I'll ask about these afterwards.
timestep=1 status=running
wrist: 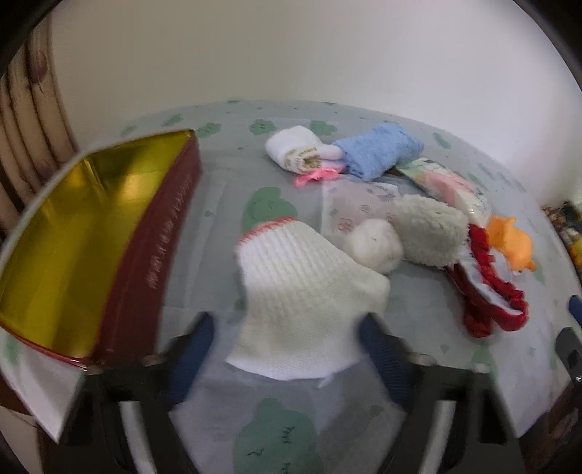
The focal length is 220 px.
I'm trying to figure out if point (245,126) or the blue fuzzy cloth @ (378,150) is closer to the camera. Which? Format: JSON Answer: {"result": "blue fuzzy cloth @ (378,150)"}
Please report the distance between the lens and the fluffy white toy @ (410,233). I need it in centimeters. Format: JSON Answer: {"result_cm": 13.8}
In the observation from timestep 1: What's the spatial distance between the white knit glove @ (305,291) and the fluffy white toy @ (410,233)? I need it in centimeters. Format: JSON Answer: {"result_cm": 9.0}
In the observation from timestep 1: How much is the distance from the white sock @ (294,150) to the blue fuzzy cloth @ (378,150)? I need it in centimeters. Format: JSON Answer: {"result_cm": 8.8}
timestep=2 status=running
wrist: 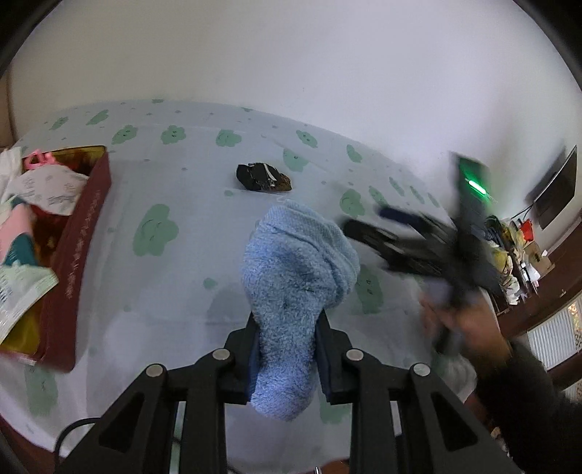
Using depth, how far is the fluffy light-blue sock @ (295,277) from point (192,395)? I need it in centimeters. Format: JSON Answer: {"result_cm": 7.4}
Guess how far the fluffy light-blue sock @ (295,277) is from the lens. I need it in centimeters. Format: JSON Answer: {"result_cm": 11.1}
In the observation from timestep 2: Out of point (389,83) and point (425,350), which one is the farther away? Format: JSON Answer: {"result": "point (389,83)"}
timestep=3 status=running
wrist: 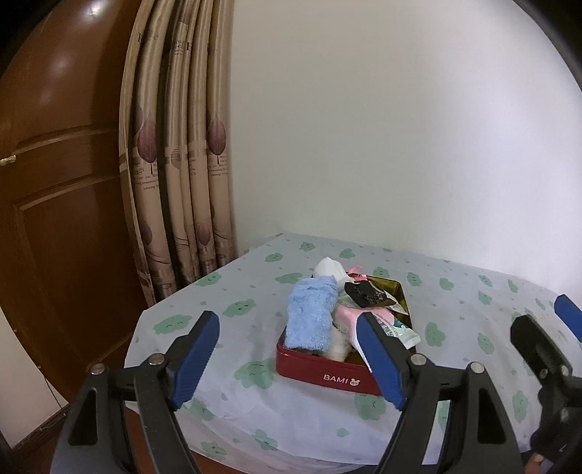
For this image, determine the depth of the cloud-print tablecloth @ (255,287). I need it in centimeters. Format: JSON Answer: {"result_cm": 45.7}
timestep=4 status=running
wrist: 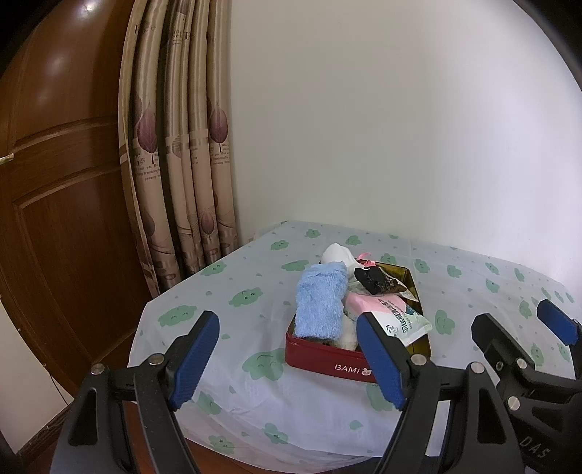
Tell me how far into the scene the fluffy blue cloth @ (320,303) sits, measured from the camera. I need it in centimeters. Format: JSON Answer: {"result_cm": 24.4}
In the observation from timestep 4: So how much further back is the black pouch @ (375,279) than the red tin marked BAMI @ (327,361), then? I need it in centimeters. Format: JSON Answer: {"result_cm": 4.5}
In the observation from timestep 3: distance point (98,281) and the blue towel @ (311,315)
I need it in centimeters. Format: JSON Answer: {"result_cm": 76.4}
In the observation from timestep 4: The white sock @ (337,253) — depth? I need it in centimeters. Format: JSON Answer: {"result_cm": 36.0}
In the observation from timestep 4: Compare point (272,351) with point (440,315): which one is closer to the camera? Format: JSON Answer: {"result": "point (272,351)"}
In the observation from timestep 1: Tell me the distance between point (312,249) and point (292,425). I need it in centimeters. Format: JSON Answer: {"result_cm": 9.4}
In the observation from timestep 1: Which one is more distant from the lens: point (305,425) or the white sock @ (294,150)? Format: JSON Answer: {"result": "white sock @ (294,150)"}
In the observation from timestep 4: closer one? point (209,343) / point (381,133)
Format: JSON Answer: {"result": "point (209,343)"}
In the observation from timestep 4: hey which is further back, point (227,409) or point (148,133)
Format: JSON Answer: {"result": "point (148,133)"}
